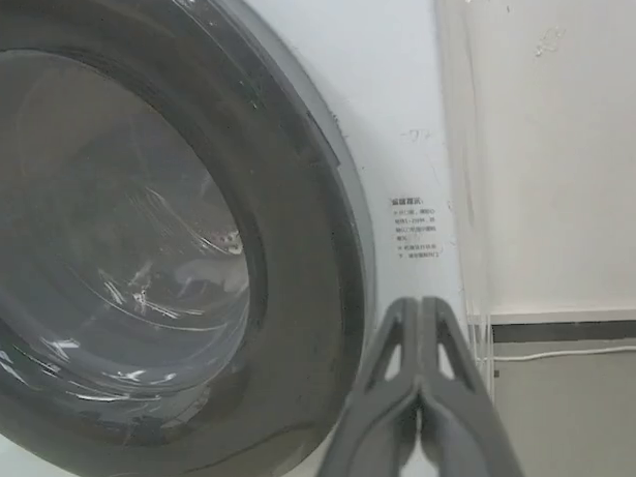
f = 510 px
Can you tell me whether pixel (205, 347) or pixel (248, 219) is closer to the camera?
The nearer one is pixel (248, 219).

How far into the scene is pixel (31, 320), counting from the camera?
It's about 21.5 inches away.

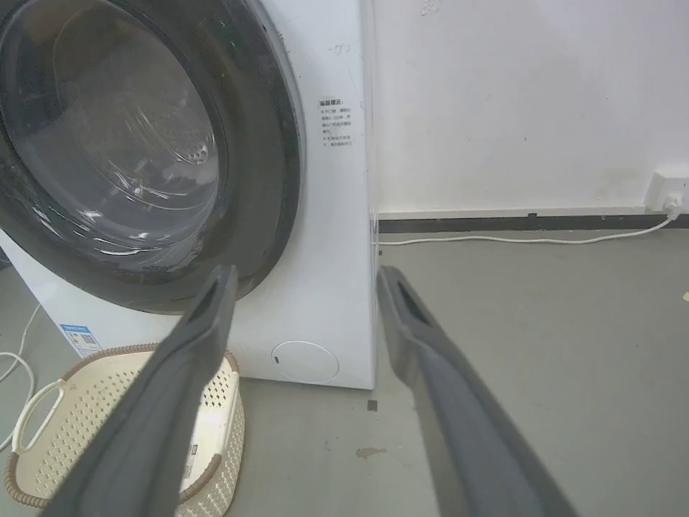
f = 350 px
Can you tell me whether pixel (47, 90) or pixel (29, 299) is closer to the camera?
The nearer one is pixel (47, 90).

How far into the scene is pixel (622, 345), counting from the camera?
It's about 27.4 inches away.

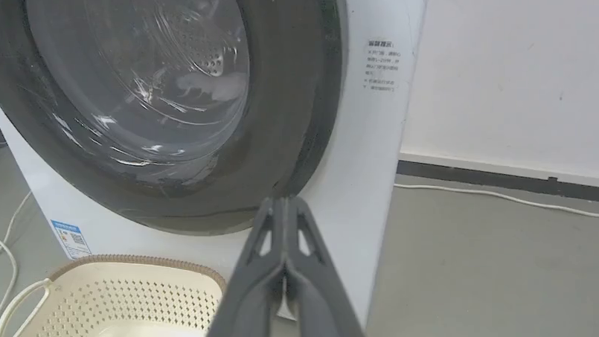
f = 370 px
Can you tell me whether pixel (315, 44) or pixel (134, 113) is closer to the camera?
The nearer one is pixel (315, 44).

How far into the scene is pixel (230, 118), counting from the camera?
It's about 17.4 inches away.

